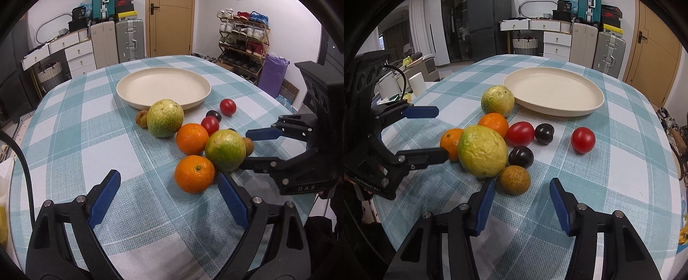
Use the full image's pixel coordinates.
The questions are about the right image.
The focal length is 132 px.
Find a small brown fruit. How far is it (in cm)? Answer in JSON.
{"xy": [513, 179], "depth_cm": 10.2}
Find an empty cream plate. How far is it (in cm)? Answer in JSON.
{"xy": [554, 90], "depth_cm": 23.4}
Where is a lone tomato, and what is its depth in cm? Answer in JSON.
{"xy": [583, 140], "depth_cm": 12.9}
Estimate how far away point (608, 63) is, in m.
1.00
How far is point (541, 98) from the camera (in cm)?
21.5
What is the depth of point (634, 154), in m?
0.14
